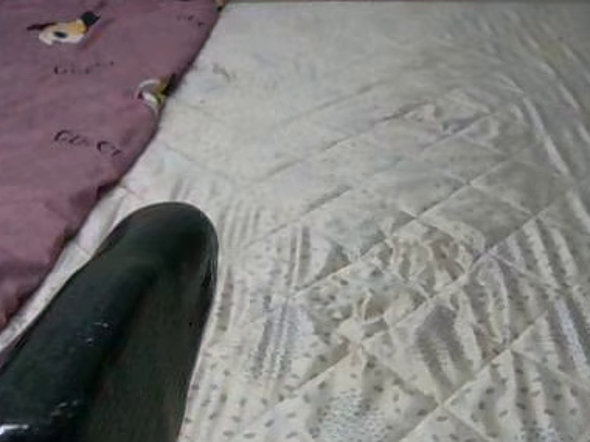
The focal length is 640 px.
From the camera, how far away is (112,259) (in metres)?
0.083

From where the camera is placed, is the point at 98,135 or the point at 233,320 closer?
the point at 233,320

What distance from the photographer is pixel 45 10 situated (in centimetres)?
121.1

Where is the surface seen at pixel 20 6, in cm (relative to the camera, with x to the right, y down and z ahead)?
(-50.2, -39.7, 122.9)

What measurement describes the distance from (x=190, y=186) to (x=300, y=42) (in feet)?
1.529

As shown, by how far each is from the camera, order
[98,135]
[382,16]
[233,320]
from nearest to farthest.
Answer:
1. [233,320]
2. [98,135]
3. [382,16]

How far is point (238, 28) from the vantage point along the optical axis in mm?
1208

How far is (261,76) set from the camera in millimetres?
1033

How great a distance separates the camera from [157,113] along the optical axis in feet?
3.048

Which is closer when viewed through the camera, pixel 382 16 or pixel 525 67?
pixel 525 67

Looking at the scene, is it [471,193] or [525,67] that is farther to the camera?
[525,67]

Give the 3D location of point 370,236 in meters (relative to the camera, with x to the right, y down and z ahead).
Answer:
(0.083, 0.017, 0.689)

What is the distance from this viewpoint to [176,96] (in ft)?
3.262

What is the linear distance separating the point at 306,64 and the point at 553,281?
0.609 m

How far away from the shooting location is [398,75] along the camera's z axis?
1.011m

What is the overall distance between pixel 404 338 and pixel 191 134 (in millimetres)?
468

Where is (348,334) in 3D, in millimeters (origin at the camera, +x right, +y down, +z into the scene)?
(49, 104, 579)

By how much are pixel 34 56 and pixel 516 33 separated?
2.733 feet

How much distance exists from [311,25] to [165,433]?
1.184 m

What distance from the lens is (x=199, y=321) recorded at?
100mm

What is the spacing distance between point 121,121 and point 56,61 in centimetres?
24.9

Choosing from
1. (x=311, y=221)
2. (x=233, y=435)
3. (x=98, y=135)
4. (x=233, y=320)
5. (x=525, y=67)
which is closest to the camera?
(x=233, y=435)

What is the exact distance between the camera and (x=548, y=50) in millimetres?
1068
